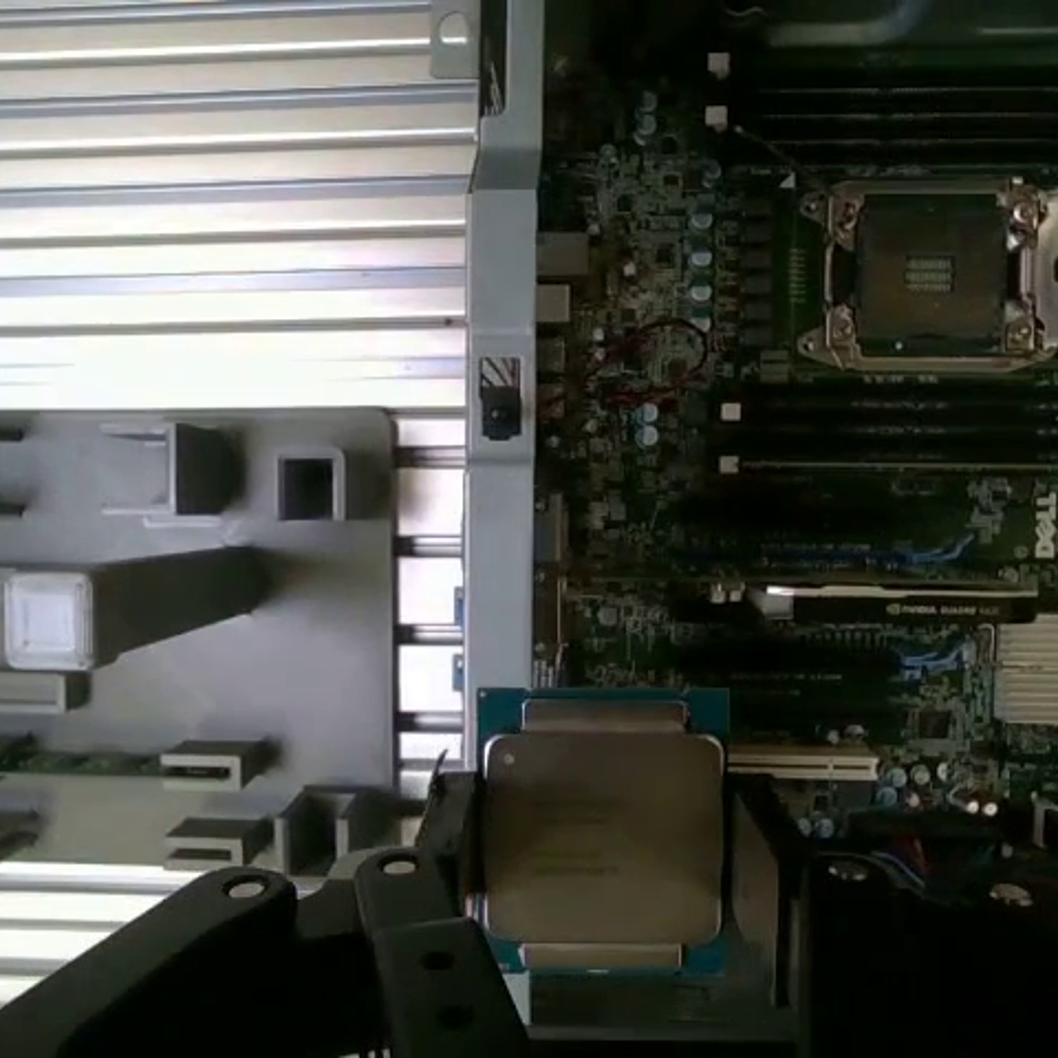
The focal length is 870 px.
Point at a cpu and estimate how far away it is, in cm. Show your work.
Pixel: (600, 818)
Endpoints: (601, 693), (601, 970)
Size in pixels = 970 - 693 = 277 px
Real size ≈ 5.0 cm
Distance = focal length · real size / size in pixels = 870 · 5.0 / 277 = 15.7 cm
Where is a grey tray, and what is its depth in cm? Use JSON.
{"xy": [338, 730], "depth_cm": 39.0}
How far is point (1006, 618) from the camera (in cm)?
28.8
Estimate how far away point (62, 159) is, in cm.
39.1
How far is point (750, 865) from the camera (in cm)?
14.0
